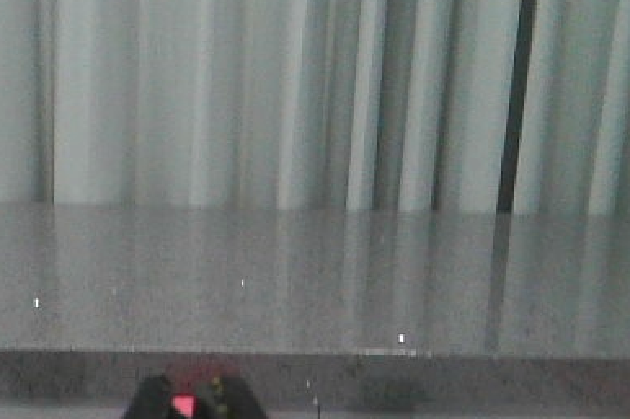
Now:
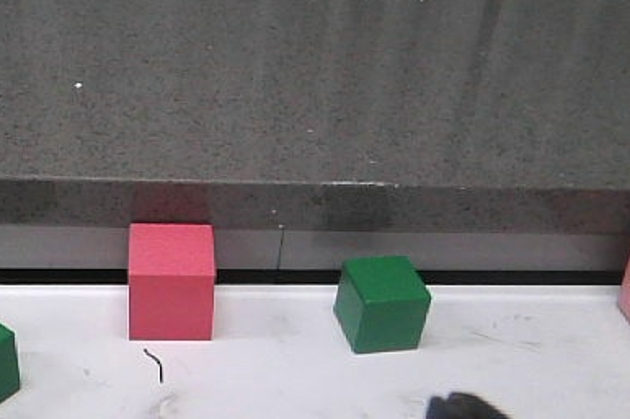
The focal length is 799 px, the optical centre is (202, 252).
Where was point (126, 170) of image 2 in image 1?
[160, 344]
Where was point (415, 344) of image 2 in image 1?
out of view
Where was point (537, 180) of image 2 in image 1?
[571, 352]
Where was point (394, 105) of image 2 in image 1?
[417, 304]
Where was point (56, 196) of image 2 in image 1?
[90, 369]
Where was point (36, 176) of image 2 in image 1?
[73, 348]
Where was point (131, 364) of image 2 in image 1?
out of view
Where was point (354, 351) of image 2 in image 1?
out of view
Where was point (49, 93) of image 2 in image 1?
[86, 296]
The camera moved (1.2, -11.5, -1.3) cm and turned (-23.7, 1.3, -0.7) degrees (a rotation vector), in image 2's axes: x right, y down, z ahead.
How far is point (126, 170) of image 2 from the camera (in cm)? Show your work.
Match in image 1: (160, 344)
Lens distortion: small
With the camera's turn undone = (160, 344) rotated by (23.7, -1.3, 0.7) degrees = (140, 5)
Parallax in y = 5 - 170 = -165 px
Pixels from centre = 5 - 252 = -247 px
Depth = (focal length · move down - pixels from centre · move ahead) / parallax = (799 · (-11.5) - (-247) · (-1.3)) / (-165) = (-9188.5 - 321.1) / (-165) = -9509.6 / (-165) = 57.6 cm
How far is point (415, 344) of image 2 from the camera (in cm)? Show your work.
Match in image 1: out of view, so can't triangulate
Depth by eye ≈ 57.6 cm
